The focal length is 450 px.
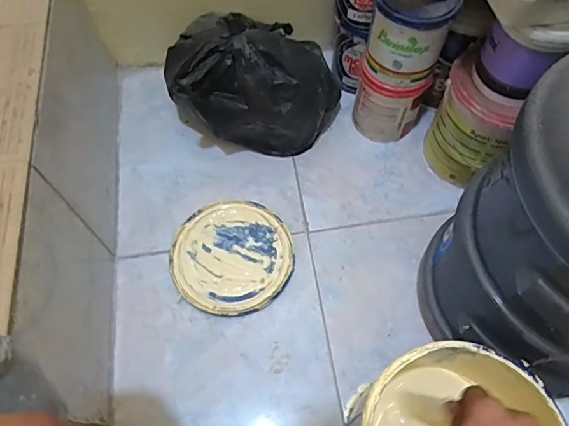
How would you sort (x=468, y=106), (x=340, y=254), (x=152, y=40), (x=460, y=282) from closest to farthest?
1. (x=460, y=282)
2. (x=468, y=106)
3. (x=340, y=254)
4. (x=152, y=40)

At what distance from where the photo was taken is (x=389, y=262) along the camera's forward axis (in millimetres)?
671

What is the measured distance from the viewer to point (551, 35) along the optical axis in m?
0.503

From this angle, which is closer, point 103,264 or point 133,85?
point 103,264

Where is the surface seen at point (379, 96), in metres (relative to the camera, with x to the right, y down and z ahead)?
(0.144, -0.177, 0.687)

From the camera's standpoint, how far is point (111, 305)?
2.100 ft

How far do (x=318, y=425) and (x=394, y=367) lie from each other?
0.653ft

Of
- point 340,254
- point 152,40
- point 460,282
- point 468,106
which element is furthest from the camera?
point 152,40

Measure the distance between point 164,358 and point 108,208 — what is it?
23.2cm

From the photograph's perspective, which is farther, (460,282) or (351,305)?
(351,305)

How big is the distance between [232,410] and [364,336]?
0.656 feet

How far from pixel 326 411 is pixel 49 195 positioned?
16.53 inches

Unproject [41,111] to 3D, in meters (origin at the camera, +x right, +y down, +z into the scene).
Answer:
(-0.267, -0.112, 0.498)

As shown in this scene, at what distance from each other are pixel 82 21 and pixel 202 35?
233 mm

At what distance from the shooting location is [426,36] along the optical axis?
0.578 metres

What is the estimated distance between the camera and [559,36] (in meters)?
0.503

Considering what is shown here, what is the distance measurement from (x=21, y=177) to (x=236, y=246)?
1.039 ft

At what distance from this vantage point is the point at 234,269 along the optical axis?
664 millimetres

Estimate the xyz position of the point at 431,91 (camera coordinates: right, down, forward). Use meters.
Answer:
(0.252, -0.208, 0.775)

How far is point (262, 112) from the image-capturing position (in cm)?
65.6

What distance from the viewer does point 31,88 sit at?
0.484 meters

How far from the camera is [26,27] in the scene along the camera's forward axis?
1.685 feet

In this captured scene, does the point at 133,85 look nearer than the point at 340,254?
No
